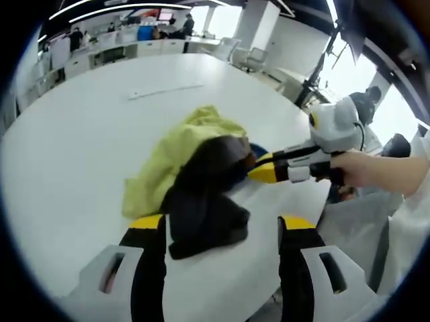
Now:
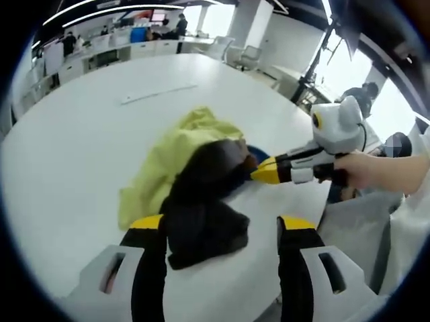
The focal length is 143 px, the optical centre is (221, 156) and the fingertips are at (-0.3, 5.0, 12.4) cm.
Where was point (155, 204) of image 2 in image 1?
[159, 194]
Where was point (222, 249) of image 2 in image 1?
[222, 241]
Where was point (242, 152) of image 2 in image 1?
[244, 149]
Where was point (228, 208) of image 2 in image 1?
[230, 201]
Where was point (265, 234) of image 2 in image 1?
[264, 229]
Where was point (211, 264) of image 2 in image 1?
[211, 255]
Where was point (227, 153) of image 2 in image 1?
[230, 148]
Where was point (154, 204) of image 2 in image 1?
[159, 193]
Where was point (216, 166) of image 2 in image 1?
[219, 161]
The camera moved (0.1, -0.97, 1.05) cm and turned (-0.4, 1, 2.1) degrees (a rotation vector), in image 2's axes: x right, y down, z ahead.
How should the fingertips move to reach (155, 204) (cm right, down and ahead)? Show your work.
Same point in image 1: (159, 194)
Lens distortion: too large to triangulate
Depth ~ 16.3 cm
Right of the camera ~ -8.5 cm
Down from the camera ~ 6.2 cm
From the fingertips = (right, down, depth) - fingertips = (-8.5, 6.2, 16.3) - (-0.3, 5.0, 12.4) = (-8.2, 1.2, 3.9) cm
If I closed now, would that point be between the fingertips? no
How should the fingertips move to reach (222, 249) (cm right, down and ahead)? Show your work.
Same point in image 1: (222, 241)
Lens distortion: too large to triangulate
Depth ~ 16.3 cm
Right of the camera ~ 0.2 cm
Down from the camera ~ 12.6 cm
From the fingertips = (right, down, depth) - fingertips = (0.2, 12.6, 16.3) - (-0.3, 5.0, 12.4) = (0.5, 7.6, 3.9) cm
If I closed now, would that point be between the fingertips? no
